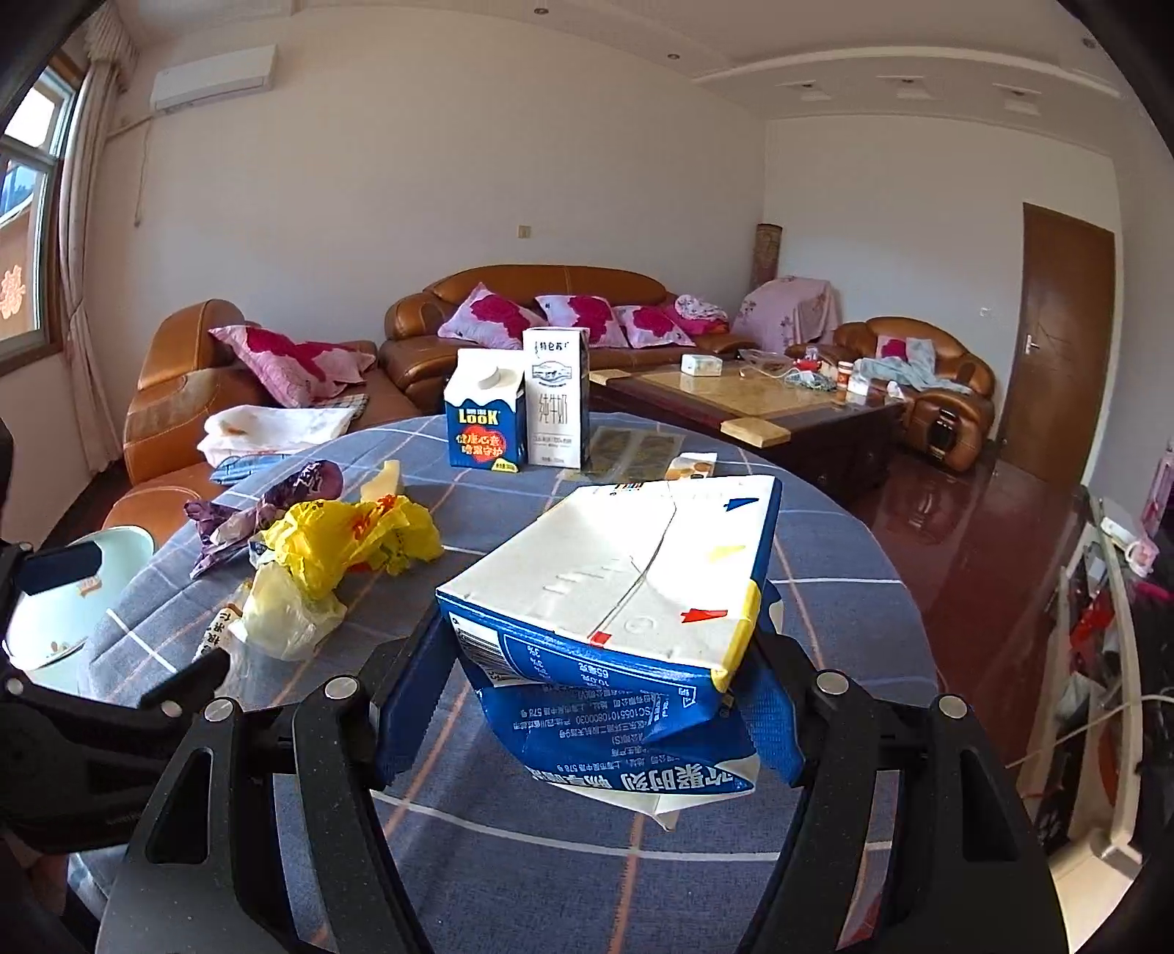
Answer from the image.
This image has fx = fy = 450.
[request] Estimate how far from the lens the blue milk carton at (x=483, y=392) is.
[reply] The blue milk carton at (x=483, y=392) sits about 390 millimetres away.
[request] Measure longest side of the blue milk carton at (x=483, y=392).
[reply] close to 110 millimetres
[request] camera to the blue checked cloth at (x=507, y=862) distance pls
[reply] Its depth is about 113 millimetres.
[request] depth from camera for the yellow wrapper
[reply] 212 millimetres, roughly.
